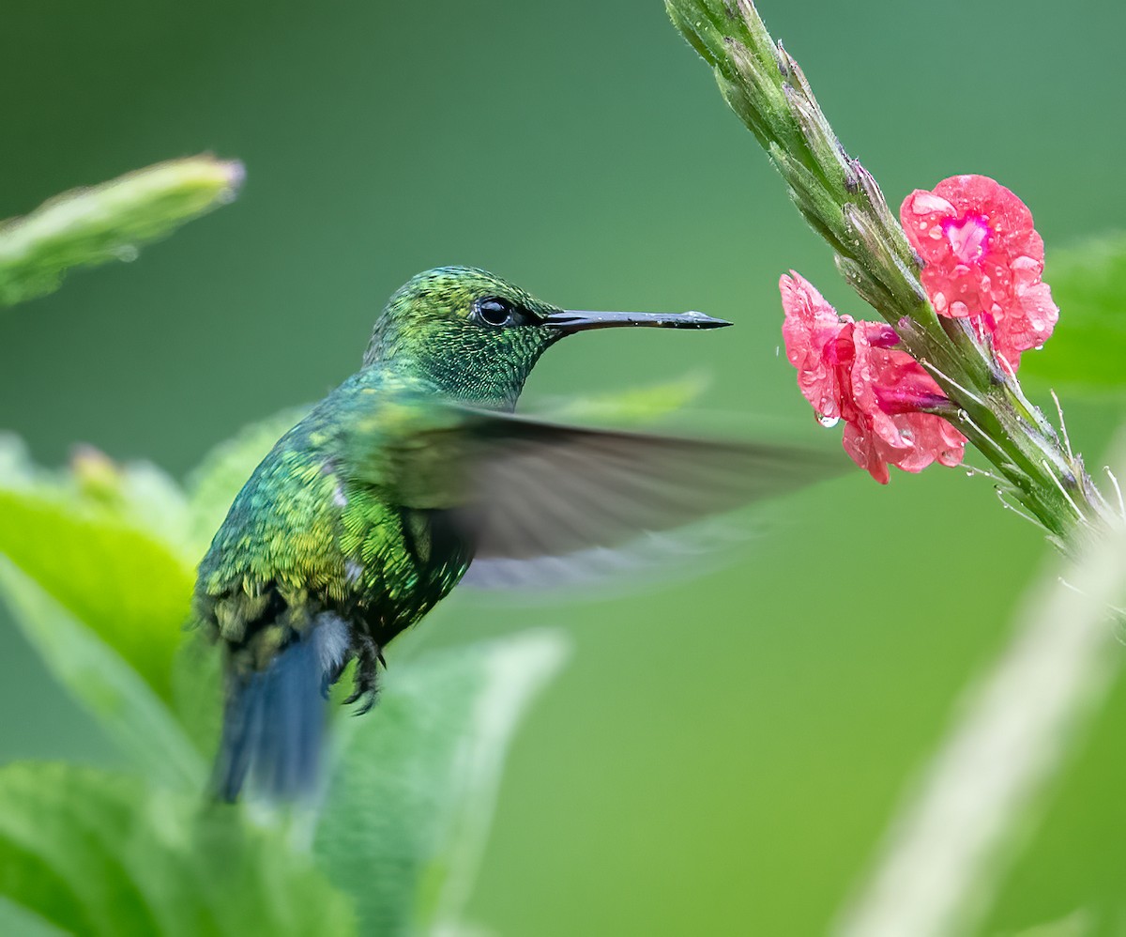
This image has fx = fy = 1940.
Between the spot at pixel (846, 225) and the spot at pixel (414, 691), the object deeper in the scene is the spot at pixel (414, 691).
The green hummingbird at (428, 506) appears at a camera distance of 20 centimeters.
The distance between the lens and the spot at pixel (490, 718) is 17 centimeters.
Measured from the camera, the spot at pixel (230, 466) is 18 centimeters away.
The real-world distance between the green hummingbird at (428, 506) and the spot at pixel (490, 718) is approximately 3 centimeters.
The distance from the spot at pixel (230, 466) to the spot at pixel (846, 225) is 6 centimeters.
